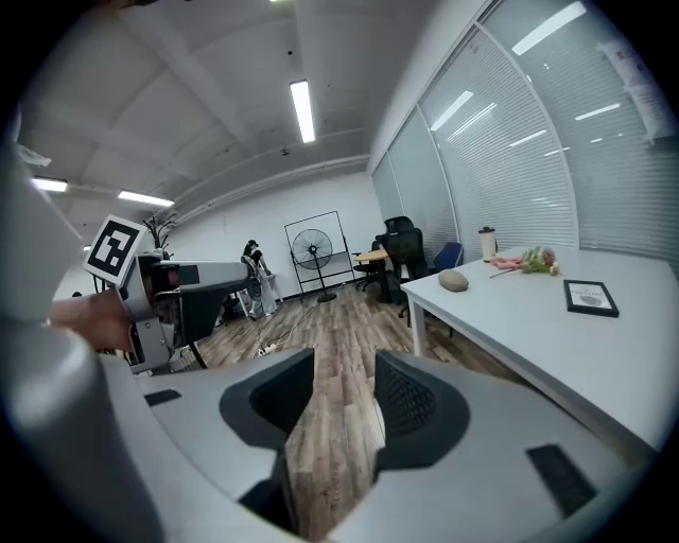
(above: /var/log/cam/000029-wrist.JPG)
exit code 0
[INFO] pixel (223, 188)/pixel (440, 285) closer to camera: pixel (440, 285)
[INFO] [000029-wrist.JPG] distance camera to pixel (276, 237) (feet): 11.2
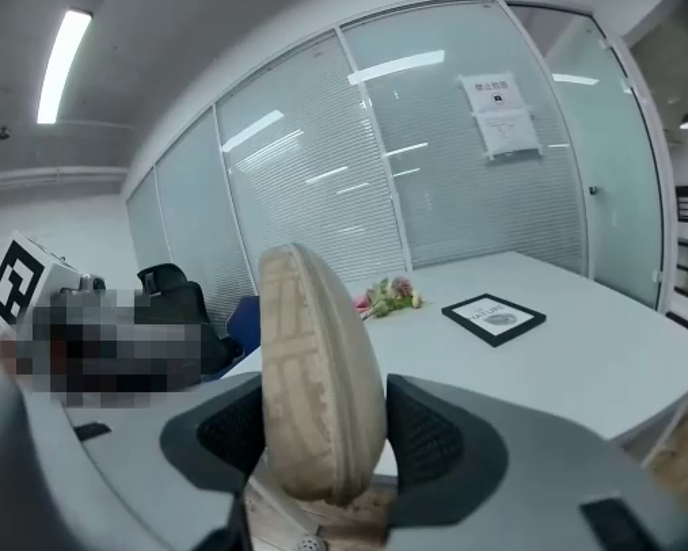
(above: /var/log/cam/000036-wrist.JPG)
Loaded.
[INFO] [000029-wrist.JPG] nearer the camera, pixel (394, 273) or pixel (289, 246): pixel (394, 273)
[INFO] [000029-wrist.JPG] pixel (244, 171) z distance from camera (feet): 9.8
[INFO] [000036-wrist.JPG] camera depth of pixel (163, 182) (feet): 5.2
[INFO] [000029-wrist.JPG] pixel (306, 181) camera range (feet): 10.8
